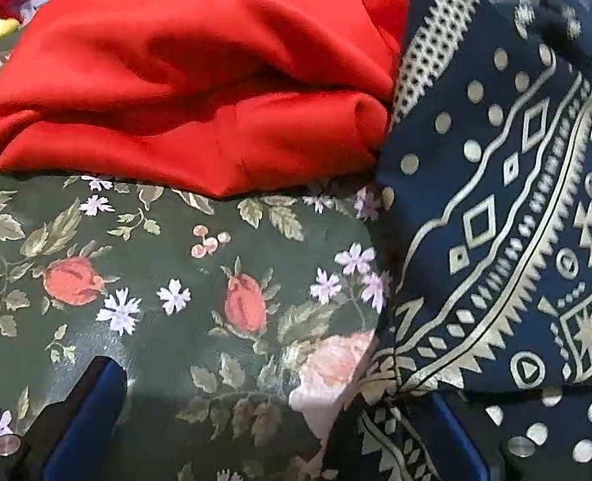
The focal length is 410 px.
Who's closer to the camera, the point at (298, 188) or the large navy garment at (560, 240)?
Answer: large navy garment at (560, 240)
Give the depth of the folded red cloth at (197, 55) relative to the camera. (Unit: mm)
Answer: 135
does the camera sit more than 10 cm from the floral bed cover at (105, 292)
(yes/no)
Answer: yes
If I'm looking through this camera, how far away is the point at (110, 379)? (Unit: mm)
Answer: 94
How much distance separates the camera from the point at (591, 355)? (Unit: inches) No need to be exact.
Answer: 4
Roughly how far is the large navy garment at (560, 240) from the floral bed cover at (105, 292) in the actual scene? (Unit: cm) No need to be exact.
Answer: 17
